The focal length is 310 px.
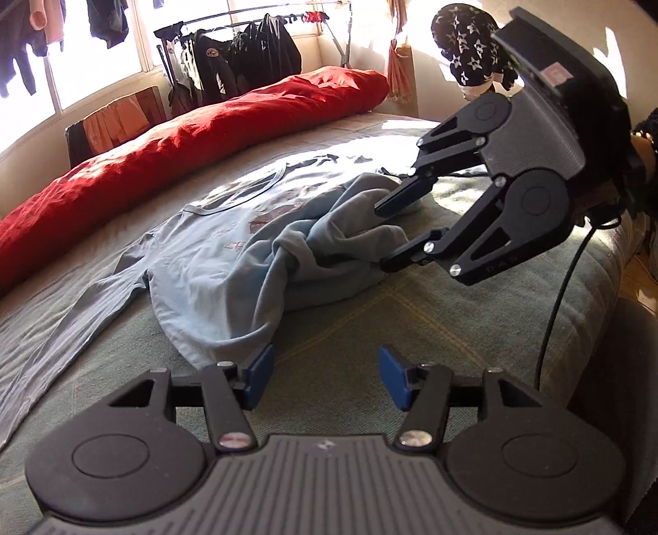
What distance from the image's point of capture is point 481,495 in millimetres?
39

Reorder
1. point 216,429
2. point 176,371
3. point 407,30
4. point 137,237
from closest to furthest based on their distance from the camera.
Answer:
1. point 216,429
2. point 176,371
3. point 137,237
4. point 407,30

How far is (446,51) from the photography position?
90.8 cm

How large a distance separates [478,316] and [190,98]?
2043mm

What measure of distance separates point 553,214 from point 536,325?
11.5cm

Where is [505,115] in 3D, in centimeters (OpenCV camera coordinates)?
(12.2, -11.0, 16.1)

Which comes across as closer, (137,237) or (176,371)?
(176,371)

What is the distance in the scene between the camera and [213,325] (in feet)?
0.74

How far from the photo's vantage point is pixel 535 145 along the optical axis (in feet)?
0.45

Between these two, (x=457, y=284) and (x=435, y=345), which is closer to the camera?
(x=435, y=345)

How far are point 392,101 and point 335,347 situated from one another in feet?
7.44

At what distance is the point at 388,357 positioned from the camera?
0.418 ft

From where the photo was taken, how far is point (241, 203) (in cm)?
46.2

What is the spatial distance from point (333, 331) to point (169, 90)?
211.7 cm

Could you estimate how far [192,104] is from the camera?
1573mm

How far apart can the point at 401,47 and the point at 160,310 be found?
2.14 m

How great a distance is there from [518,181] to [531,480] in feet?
0.52

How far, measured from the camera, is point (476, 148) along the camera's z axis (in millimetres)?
175

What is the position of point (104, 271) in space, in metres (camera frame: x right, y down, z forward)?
(-0.359, -0.010, 0.404)

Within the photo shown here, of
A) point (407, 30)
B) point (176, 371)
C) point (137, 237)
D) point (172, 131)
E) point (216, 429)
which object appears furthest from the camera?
point (407, 30)

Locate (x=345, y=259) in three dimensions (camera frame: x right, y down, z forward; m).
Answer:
(0.016, -0.015, 0.245)

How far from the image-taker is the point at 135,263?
396 mm

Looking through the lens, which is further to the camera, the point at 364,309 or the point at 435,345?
the point at 364,309
